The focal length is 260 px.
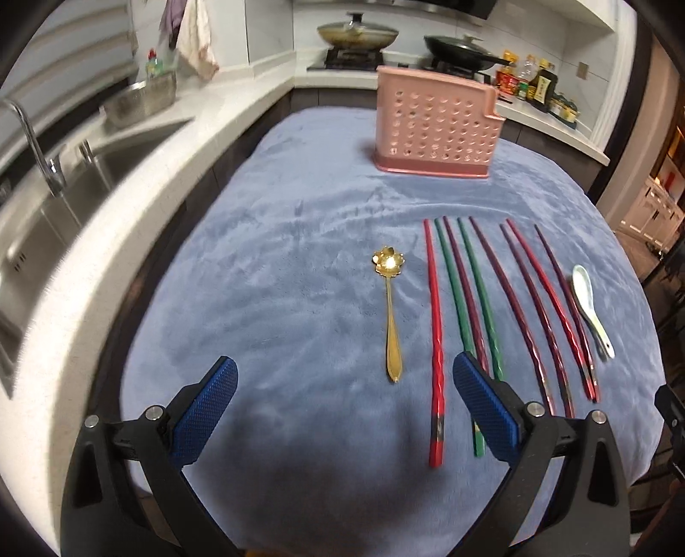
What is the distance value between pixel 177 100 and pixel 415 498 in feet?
3.333

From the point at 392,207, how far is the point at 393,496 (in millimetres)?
280

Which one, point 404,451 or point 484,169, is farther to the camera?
point 484,169

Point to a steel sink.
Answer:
[64, 184]

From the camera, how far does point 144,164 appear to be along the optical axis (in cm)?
29.4

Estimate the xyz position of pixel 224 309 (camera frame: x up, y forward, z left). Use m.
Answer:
(-0.027, 0.209, 0.101)

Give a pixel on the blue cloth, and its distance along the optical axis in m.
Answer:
[300, 279], 0.228 m

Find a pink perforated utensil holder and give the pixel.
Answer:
[435, 124]

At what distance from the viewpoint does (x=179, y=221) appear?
0.294 m

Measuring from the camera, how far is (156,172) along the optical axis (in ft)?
0.898

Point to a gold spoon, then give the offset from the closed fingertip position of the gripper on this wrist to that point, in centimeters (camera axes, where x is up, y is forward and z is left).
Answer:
(391, 315), offset (0.4, 8.0, -4.0)

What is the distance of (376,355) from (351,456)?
7.8 centimetres

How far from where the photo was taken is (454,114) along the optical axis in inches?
10.75

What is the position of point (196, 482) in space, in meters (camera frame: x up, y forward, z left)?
(-0.147, 0.123, 0.105)

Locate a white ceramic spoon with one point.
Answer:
(591, 309)

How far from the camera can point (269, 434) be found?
0.155 m

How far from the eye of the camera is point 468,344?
193 millimetres

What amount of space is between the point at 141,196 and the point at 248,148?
283mm

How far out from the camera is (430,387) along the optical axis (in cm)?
17.7

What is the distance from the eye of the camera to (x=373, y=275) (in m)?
0.233

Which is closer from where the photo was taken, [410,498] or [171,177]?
[410,498]

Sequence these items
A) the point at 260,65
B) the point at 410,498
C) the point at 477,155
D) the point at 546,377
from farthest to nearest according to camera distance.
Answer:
the point at 260,65 > the point at 477,155 > the point at 546,377 > the point at 410,498
